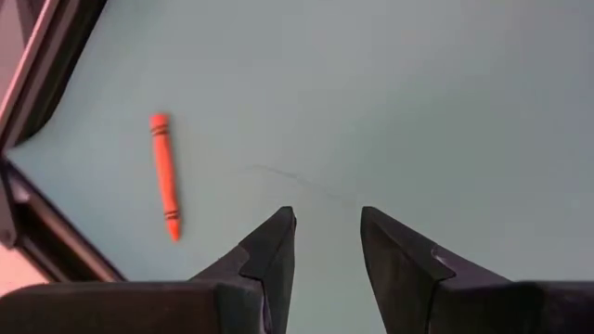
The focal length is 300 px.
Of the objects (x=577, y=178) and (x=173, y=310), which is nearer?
(x=173, y=310)

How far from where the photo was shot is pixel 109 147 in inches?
8.64

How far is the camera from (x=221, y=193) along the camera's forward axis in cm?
20.4

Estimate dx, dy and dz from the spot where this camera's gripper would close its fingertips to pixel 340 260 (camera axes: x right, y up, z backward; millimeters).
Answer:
(16, -38, -82)

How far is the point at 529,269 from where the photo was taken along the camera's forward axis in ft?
0.546

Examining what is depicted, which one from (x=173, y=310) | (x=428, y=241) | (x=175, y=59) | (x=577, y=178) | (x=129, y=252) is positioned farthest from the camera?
(x=129, y=252)

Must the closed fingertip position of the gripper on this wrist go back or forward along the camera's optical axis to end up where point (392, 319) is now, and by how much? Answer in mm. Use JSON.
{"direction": "back", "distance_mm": 31}

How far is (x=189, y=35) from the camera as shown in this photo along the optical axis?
19.1cm

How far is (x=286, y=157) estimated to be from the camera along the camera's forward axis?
189 millimetres

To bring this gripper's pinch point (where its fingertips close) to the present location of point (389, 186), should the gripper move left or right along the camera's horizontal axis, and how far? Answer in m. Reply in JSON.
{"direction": "right", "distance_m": 0.043}

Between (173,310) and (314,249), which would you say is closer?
(173,310)

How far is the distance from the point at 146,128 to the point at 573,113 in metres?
0.252

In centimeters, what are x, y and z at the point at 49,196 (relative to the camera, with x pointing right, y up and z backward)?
(-20.0, -2.1, -23.7)

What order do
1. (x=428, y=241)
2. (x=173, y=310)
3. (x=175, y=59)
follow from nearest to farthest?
(x=173, y=310), (x=428, y=241), (x=175, y=59)

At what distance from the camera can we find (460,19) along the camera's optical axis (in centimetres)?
15.5

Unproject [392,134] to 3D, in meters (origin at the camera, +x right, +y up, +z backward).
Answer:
(0.053, 0.021, -0.172)

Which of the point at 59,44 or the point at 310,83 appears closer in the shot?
the point at 310,83

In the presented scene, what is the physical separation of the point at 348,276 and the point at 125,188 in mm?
172

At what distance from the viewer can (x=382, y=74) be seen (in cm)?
16.8

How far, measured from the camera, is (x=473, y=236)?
0.171 m

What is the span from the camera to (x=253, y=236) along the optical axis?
0.081 meters

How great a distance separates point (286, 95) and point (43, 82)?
0.183 meters

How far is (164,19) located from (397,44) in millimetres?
147

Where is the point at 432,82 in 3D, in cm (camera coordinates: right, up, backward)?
(7.2, 4.8, -16.3)

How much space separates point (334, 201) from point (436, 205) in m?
0.059

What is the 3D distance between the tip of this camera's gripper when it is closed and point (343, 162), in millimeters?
77

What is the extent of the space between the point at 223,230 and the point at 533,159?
19.0 centimetres
